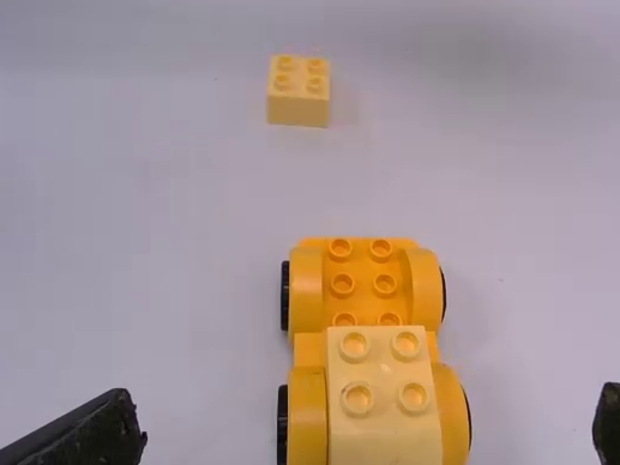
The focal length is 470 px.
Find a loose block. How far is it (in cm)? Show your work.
Position in the image: (298, 92)
Endpoints: (267, 88), (330, 93)
Apparent span = √((330 - 267)² + (93 - 88)²) = 63 px
True span ≈ 3.3 cm
Distance = focal length · true span / apparent span = 470 · 3.3 / 63 = 24.6 cm
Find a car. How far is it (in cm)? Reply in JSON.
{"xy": [363, 284], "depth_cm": 18.0}
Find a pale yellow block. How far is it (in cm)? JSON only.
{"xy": [384, 428], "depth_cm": 13.3}
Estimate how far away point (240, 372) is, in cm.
17.5
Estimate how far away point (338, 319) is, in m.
0.169
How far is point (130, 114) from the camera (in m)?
0.244
